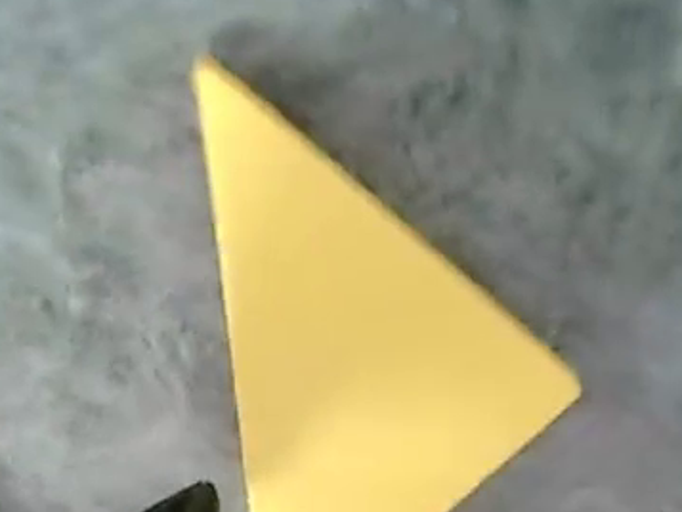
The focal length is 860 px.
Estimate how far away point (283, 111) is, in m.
0.115
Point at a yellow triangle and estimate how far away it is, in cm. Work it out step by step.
Position in the image: (362, 398)
Edges: (231, 361), (525, 325)
Span in the image = sqrt((525 - 231)^2 + (361 - 325)^2) = 296 px
Physical span: about 4.2 cm
Depth = focal length * physical span / span in the image = 860 * 4.2 / 296 = 12.2 cm
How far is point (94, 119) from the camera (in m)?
0.116
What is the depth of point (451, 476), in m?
0.132
